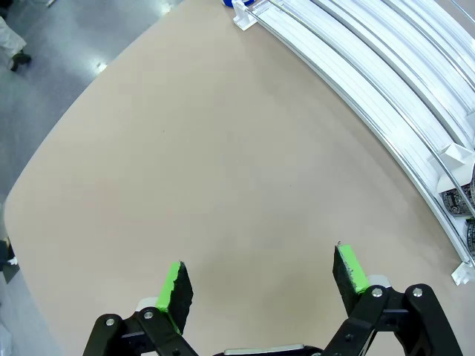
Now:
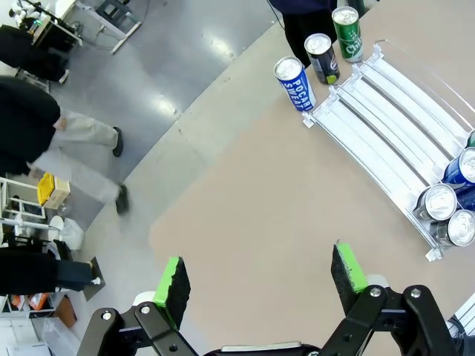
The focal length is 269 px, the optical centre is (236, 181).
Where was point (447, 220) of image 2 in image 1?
out of view
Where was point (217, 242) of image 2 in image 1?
[75, 222]
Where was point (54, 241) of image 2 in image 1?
out of view
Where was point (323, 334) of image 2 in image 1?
out of view
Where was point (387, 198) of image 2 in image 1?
[392, 164]
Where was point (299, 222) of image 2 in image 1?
[212, 198]
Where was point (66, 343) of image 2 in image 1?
out of view
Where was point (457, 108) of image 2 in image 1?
out of view
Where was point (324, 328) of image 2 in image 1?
out of view
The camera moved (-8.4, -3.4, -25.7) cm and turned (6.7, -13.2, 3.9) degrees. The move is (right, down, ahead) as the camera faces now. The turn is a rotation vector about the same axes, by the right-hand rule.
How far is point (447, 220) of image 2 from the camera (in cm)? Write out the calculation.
In image 1: out of view, so can't triangulate
Estimated depth ≈ 29.6 cm
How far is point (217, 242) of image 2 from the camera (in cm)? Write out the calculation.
In image 1: (75, 222)
Lens distortion: too large to triangulate
Estimated depth ≈ 57.8 cm
